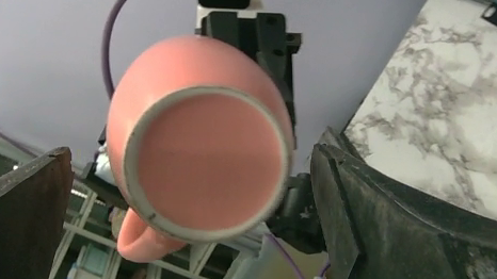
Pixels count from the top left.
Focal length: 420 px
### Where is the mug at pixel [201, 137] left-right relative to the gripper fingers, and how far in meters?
Right 0.003 m.

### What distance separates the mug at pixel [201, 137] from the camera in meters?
0.139 m.

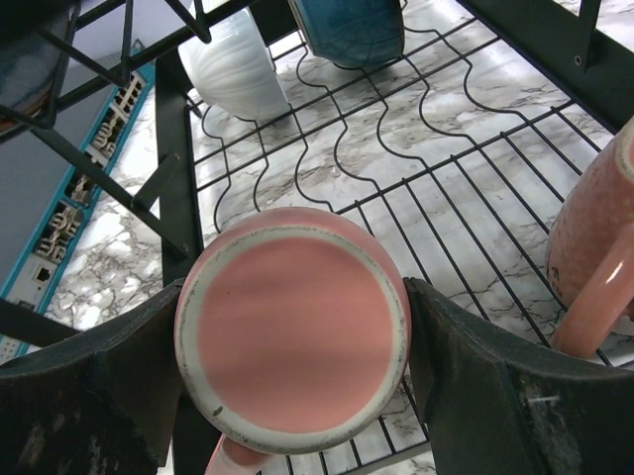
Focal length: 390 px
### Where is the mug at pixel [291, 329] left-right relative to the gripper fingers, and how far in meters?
Left 0.002 m.

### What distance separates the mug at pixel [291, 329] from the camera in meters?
0.105 m.

